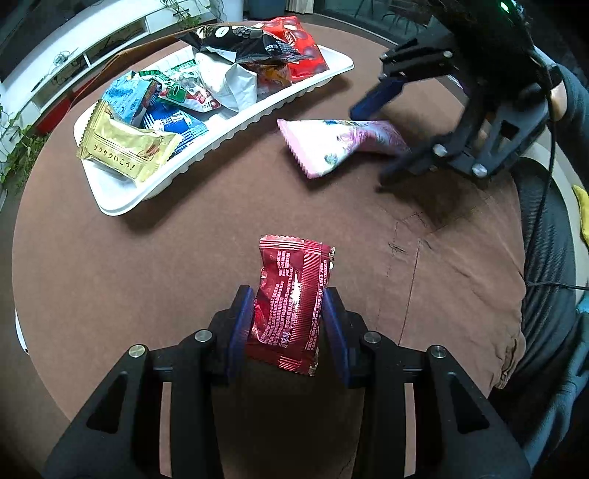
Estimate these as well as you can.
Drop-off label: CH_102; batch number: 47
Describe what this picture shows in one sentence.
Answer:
A gripper's two jaws are positioned around a red wrapped packet on a brown round table, with a white tray of assorted packets and a second gripper near a pink packet farther back.
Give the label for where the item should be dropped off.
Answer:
CH_102
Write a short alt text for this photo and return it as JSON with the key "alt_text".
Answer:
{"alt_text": "Two black grippers near wrapped packets on a brown table, with a white tray of colorful packets behind"}
I want to know how far the brown tabletop at pixel <147, 258> is from the small red foil packet at pixel <291, 299>. Tell me briefly.
Answer:
roughly 108 mm
does the white tray at pixel <205, 147> sit further than 65 mm away from the lens
Answer:
Yes
Range to the brown tabletop at pixel <147, 258>? Tell me briefly.
Answer:
About 143 mm from the camera.
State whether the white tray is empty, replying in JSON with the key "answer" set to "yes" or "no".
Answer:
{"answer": "no"}
